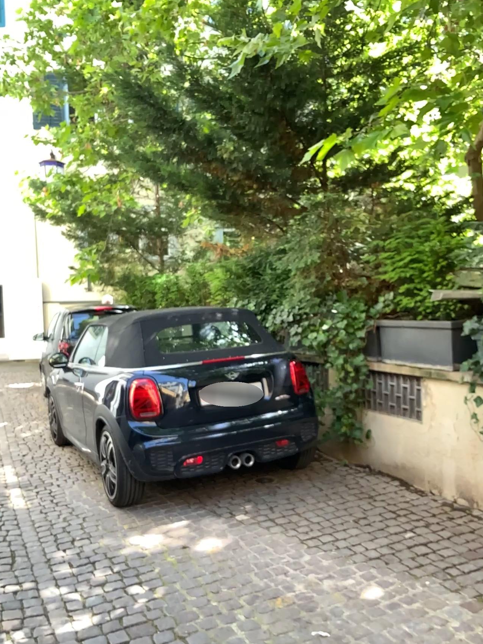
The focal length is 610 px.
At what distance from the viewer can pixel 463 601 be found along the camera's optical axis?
2.80 m

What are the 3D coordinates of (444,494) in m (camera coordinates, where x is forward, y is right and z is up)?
(4.26, 1.43, -1.22)

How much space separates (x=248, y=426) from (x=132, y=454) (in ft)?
2.92

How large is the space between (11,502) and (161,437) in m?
1.40

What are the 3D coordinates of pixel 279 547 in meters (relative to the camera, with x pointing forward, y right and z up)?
(3.51, 0.22, -1.31)

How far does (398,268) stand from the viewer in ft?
15.3

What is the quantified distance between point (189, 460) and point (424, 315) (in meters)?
2.02

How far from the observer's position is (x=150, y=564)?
3.40 metres

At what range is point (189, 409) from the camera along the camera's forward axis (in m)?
4.25

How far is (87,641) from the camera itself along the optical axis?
265cm

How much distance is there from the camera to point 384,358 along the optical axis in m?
4.77

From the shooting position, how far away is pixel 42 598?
3.06 metres

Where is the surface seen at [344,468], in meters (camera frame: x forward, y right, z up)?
(4.97, 0.85, -1.21)

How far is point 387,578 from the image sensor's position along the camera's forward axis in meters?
3.06

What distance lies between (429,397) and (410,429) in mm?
340

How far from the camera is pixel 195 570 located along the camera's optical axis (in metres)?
3.29
